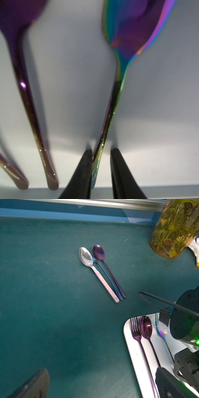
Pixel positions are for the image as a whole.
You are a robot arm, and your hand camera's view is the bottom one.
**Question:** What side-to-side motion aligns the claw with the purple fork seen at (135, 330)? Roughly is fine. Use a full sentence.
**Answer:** The off-center distance of the purple fork seen at (135, 330) from the gripper centerline is 0.08 metres right.

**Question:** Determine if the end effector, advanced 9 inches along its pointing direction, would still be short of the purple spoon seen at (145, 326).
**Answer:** No.

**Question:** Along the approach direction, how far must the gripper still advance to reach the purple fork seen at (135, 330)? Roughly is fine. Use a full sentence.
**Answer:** The purple fork seen at (135, 330) lies ahead of the gripper tips, along the gripper axis, by 0.16 metres.

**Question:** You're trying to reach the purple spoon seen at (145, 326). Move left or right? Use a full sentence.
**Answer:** From the hand's current position, the purple spoon seen at (145, 326) is to the right.

